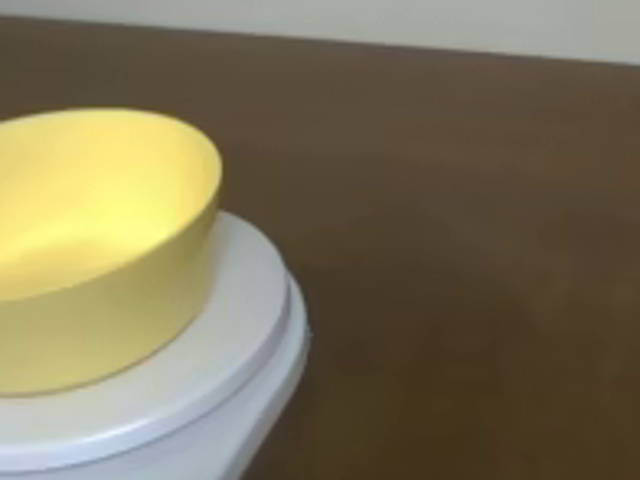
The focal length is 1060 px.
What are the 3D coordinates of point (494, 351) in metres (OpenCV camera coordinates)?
(0.067, 0.042, 0.398)

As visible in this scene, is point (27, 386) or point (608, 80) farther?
point (608, 80)

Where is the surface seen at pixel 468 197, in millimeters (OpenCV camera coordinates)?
(71, -20, 498)

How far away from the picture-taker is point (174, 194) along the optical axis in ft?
1.273

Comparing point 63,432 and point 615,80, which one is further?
point 615,80

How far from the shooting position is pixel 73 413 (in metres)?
0.340

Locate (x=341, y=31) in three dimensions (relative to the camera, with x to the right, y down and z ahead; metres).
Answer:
(0.015, -0.134, 0.677)

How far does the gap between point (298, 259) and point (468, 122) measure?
0.149 meters

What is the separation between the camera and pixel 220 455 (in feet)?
1.111

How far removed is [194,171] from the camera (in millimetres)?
375

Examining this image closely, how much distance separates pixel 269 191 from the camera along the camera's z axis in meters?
0.522

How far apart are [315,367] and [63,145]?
0.406 ft

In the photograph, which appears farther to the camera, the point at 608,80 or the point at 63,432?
the point at 608,80

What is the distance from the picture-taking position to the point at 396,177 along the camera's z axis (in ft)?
1.711

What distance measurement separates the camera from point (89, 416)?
1.111 ft

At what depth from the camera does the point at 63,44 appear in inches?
28.41

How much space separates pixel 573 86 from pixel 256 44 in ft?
0.700

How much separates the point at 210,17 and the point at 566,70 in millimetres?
245

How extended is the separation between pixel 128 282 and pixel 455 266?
16.8cm

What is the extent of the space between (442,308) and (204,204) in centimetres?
12.4

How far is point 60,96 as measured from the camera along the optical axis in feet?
2.121
